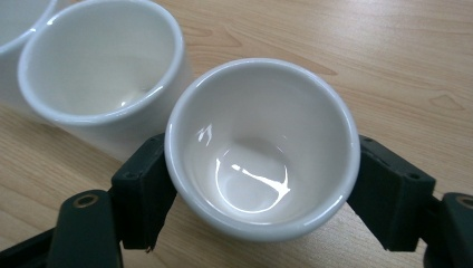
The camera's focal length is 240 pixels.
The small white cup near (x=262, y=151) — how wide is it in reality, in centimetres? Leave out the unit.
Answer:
5.5
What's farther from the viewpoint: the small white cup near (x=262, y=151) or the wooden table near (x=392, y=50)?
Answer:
wooden table
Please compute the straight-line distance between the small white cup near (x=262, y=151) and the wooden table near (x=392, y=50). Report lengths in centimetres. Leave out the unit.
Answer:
14.6
